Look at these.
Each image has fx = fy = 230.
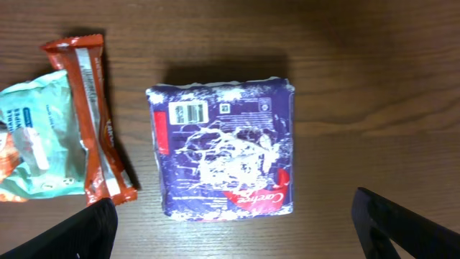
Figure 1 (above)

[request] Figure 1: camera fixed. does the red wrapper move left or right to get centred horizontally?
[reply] Right.
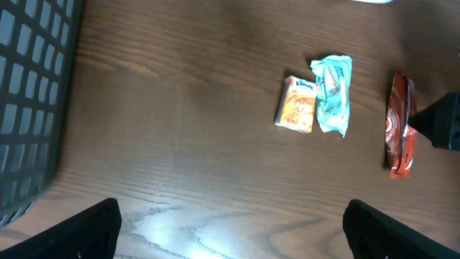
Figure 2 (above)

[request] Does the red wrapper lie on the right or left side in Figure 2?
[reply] Right.
